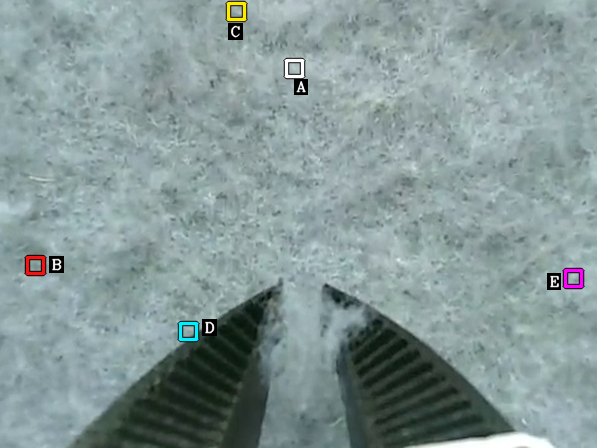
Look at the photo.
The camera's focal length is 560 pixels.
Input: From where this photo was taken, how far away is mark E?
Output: 13.8 cm.
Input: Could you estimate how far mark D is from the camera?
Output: 14.2 cm.
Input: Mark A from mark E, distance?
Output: 8.8 cm.
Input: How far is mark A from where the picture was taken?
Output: 14.6 cm.
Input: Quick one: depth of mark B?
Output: 14.5 cm.
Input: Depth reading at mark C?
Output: 14.8 cm.
